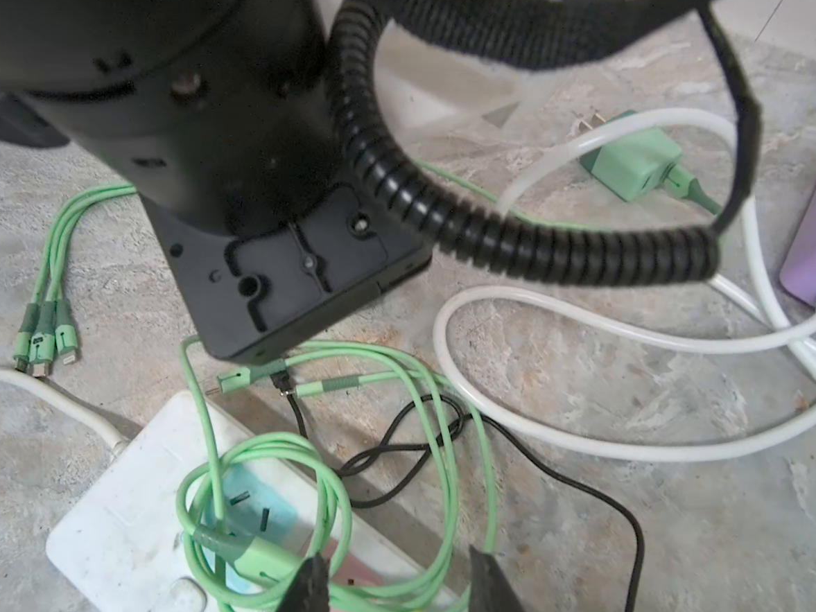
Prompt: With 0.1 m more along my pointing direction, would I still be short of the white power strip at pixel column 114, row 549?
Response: no

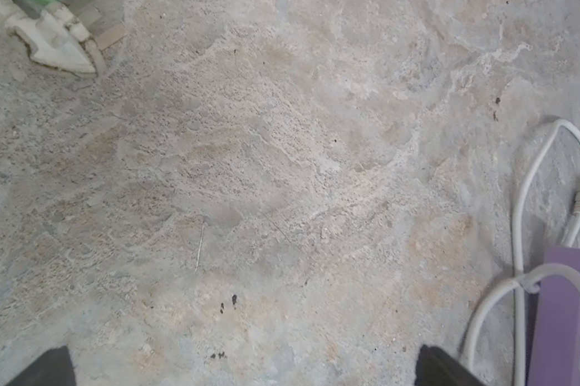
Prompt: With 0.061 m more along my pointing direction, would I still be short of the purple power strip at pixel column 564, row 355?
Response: yes

